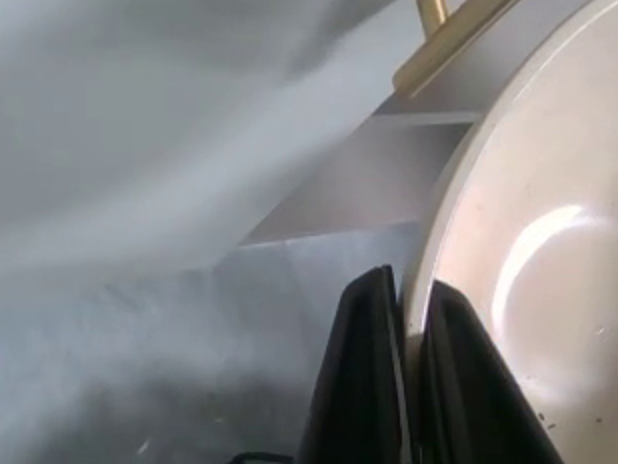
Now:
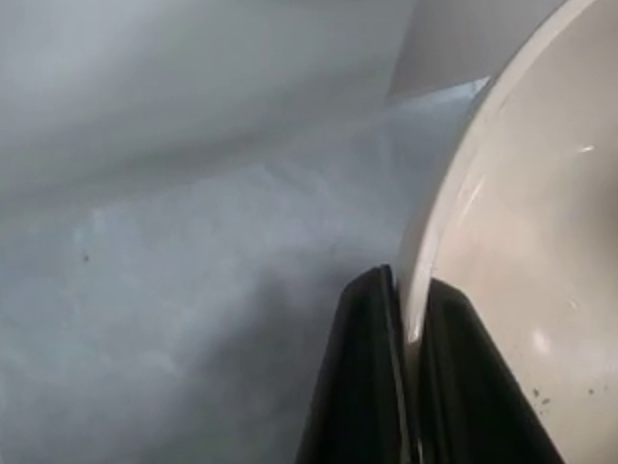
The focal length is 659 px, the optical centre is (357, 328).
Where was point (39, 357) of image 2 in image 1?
out of view
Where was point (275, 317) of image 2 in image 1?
[97, 423]
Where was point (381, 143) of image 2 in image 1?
[207, 276]
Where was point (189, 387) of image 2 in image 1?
out of view
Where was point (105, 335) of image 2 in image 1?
out of view
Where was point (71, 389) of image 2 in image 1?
out of view
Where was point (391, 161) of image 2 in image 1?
[214, 292]
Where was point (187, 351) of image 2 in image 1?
[2, 453]
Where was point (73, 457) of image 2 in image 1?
out of view
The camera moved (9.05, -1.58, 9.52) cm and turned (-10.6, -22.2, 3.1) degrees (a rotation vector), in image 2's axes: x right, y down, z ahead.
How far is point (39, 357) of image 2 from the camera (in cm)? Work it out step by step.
Same point in image 1: out of view, so can't triangulate
Depth: about 61.5 cm
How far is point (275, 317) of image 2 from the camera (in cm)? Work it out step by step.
Same point in image 1: (97, 423)
Lens distortion: small
Corrected for the turn = (97, 423) rotated by (10.6, 22.2, -3.1) degrees = (368, 303)
Disparity in x = 368 - 275 = 93 px
Pixels from centre = 368 - 357 = 11 px
Depth = (focal length * move right - pixels from centre * move ahead) / disparity = (659 * 9.05 - 11 * 9.52) / 93 = (5963.95 - 104.72) / 93 = 5859.23 / 93 = 63.0 cm
